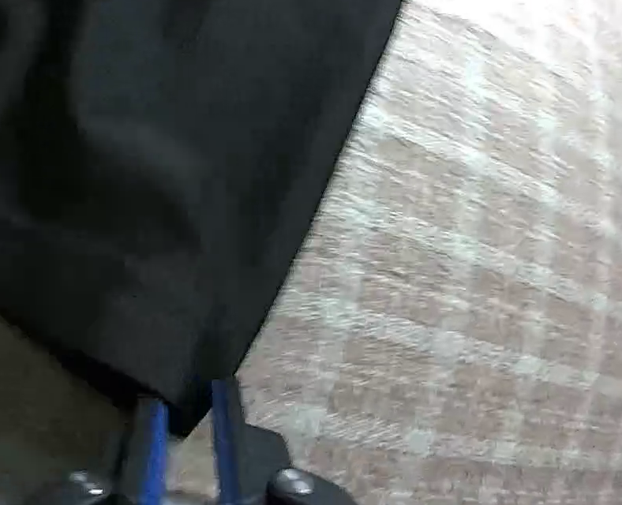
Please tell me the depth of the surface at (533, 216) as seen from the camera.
about 22.2 centimeters
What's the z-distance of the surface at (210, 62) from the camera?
about 16.9 centimeters
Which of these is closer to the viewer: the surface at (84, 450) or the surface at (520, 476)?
the surface at (84, 450)
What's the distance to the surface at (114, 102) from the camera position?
about 15.5 centimeters
